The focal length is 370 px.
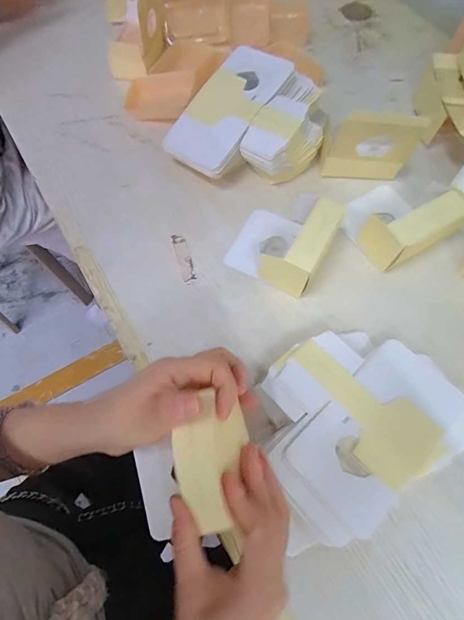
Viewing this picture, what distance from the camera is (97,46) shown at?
0.616 metres

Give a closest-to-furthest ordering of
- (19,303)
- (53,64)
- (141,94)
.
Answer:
(141,94) → (53,64) → (19,303)

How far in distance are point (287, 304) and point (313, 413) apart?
0.131m

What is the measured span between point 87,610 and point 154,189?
18.19 inches

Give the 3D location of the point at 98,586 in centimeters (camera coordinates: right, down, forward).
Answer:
(-12.0, 24.9, 32.5)

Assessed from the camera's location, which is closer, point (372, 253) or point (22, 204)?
point (372, 253)

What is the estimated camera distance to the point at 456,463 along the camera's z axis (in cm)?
35.9

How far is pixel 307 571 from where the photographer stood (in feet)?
1.072

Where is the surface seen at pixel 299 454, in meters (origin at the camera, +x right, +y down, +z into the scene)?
(0.063, 0.134, 0.340)

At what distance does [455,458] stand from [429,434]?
0.044m

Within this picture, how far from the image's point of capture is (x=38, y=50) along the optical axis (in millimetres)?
632

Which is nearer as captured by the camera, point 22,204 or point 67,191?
point 67,191

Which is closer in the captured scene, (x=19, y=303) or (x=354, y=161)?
(x=354, y=161)

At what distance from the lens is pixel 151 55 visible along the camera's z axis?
555 mm

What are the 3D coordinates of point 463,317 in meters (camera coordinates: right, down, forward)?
(0.264, 0.009, 0.426)

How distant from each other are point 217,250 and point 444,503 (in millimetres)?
358

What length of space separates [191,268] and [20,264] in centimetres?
110.9

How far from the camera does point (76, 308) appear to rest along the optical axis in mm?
1231

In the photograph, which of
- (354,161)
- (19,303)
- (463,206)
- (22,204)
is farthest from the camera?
(19,303)

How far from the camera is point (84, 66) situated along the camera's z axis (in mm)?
603

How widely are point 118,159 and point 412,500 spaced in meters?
0.551

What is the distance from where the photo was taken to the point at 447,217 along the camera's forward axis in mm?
412

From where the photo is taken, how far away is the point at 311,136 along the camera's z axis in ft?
1.568
